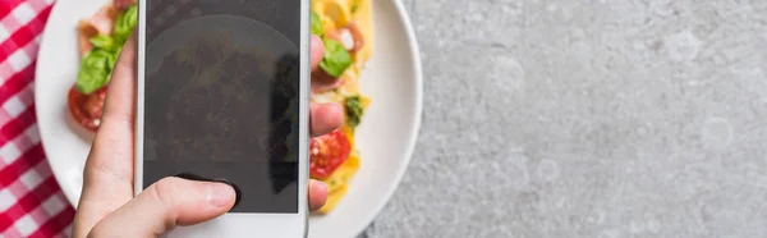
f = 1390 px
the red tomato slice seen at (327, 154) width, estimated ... 0.033 m.
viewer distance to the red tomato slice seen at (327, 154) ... 0.844 m.
